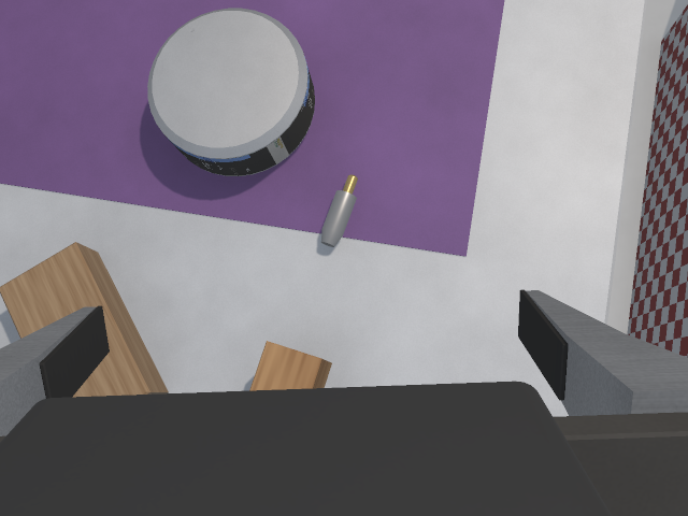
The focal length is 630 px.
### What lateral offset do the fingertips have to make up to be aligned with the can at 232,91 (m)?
left 0.049

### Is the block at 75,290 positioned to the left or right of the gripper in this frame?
left

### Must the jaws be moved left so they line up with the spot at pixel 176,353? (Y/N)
Y

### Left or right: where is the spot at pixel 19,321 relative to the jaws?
left

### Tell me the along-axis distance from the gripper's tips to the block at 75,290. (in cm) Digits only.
15.5

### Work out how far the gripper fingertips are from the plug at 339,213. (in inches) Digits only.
7.0

